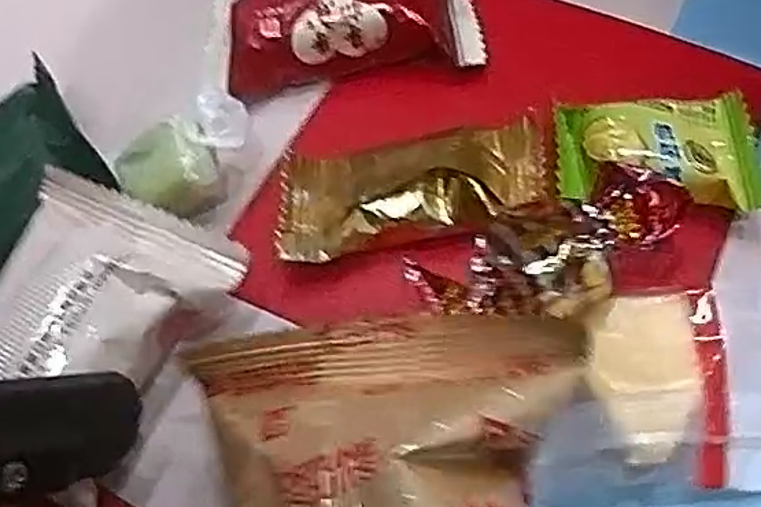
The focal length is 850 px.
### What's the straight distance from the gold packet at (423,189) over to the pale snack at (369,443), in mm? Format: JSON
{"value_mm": 66}

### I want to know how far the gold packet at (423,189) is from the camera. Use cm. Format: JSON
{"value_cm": 16}

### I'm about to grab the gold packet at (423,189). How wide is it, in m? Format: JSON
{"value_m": 0.02}

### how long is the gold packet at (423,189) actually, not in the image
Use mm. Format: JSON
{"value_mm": 53}

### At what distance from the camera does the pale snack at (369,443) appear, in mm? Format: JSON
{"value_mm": 112}

